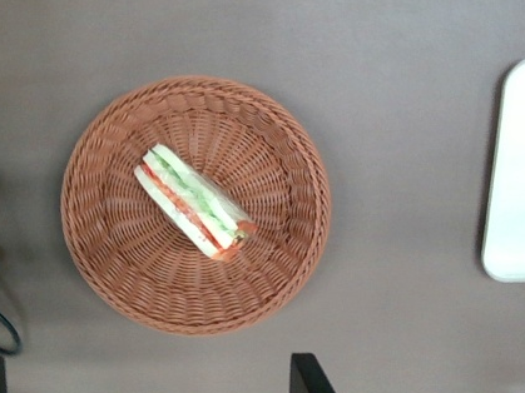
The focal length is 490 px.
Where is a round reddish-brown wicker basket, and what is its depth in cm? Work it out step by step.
Location: (237, 137)
Opposite edges: (62, 205), (330, 205)
Size in pixels = 330 - 62 = 268 px
True size: about 29.2 cm
Depth = focal length * true size / size in pixels = 490 * 29.2 / 268 = 53.4 cm
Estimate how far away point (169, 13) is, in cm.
53.6
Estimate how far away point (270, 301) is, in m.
0.565
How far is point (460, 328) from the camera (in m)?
0.627
